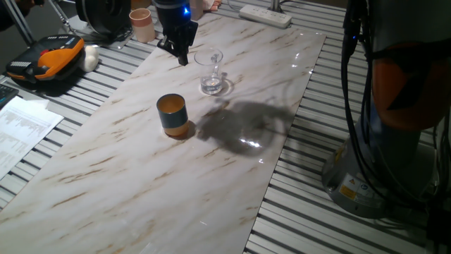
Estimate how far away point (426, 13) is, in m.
0.436
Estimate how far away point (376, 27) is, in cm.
48.6
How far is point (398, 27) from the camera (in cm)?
45.9
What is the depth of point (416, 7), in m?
0.437
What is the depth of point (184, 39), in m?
0.785
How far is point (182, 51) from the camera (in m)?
0.797
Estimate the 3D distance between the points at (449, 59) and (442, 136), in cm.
12.8
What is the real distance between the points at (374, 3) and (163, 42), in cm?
44.7
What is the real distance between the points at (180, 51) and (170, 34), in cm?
5.9
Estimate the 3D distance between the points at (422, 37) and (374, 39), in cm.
6.6
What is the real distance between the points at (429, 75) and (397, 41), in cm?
6.5
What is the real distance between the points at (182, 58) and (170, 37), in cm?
8.1
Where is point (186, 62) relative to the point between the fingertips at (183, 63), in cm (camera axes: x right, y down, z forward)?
0.8, -0.1, -0.3
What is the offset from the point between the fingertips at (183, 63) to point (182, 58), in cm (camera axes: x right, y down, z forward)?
0.2, -0.7, -2.8
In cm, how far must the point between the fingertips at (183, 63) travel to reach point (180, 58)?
3.2
